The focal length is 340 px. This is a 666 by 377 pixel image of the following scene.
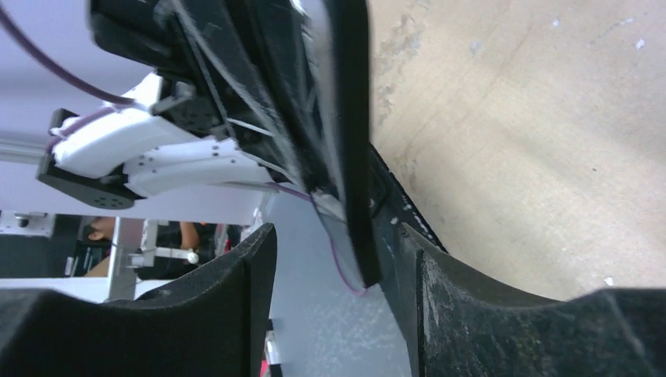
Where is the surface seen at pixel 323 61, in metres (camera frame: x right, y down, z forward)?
(-0.004, -0.035, 0.090)

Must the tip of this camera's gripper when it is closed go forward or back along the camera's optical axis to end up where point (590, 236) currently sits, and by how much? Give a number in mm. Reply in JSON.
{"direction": "forward", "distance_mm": 96}

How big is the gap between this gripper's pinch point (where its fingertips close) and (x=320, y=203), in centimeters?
3.1

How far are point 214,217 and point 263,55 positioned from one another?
915 mm

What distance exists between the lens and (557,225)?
0.877 feet

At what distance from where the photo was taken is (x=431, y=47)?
1.372 feet

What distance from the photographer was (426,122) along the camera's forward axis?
1.355 feet

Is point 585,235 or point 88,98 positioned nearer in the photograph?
point 585,235

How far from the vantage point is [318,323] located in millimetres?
596

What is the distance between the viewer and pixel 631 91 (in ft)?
0.763

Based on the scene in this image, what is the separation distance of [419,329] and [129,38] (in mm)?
268

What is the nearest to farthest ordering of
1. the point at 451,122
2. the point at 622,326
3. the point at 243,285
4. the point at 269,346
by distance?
the point at 622,326, the point at 243,285, the point at 451,122, the point at 269,346

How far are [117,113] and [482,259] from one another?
398 mm

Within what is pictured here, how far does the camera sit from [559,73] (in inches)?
10.91

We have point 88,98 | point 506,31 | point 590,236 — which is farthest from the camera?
point 88,98

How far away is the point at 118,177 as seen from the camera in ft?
1.459

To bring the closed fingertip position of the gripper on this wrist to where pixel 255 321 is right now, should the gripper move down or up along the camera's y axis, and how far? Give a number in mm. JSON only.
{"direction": "down", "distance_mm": 25}

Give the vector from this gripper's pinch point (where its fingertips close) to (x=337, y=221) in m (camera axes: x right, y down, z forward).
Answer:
(0.001, -0.003, 0.005)

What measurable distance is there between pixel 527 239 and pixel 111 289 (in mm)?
1221

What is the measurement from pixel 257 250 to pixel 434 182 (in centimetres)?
31.6

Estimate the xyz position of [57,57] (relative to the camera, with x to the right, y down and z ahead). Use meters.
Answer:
(-0.464, -0.225, 0.554)

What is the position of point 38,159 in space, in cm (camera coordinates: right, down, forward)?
(-57.1, -6.5, 64.0)

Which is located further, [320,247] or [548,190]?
[320,247]

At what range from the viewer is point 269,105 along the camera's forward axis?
17.0 centimetres

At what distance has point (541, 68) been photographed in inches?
11.46

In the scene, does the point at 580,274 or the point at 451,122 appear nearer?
the point at 580,274

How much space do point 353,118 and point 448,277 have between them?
52 millimetres
